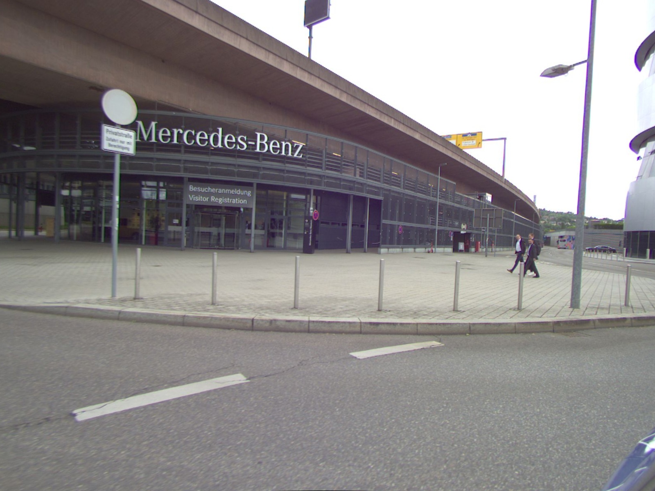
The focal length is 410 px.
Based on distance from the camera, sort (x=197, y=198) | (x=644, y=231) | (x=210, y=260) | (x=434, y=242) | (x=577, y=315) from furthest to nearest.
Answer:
1. (x=644, y=231)
2. (x=434, y=242)
3. (x=197, y=198)
4. (x=210, y=260)
5. (x=577, y=315)

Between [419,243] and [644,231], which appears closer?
[419,243]

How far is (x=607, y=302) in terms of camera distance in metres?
9.20

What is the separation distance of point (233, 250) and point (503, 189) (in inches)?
2494

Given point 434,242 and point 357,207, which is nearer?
point 357,207

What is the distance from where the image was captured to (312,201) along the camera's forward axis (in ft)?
101

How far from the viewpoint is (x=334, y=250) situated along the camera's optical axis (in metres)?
29.4

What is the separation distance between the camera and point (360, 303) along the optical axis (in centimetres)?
777

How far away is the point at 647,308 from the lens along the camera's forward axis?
8464 millimetres

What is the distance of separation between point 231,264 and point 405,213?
65.9 ft

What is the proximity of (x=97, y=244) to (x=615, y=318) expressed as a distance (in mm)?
25286

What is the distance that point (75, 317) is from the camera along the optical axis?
6425 mm

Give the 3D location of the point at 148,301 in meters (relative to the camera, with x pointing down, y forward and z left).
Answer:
(0.95, 7.13, 3.14)

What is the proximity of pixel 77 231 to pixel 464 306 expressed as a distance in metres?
28.3

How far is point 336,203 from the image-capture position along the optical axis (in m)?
32.1

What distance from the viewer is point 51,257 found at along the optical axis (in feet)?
52.7

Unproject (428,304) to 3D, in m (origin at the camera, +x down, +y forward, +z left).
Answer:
(1.11, 7.97, -1.98)

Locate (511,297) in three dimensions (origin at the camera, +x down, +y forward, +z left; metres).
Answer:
(1.17, 9.43, -4.25)

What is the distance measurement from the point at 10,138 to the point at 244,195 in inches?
550

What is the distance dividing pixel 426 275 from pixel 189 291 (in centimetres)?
862

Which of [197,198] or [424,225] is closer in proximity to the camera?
[197,198]

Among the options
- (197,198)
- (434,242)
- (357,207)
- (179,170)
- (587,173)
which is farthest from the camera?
(434,242)

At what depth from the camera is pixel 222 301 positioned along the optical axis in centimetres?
741
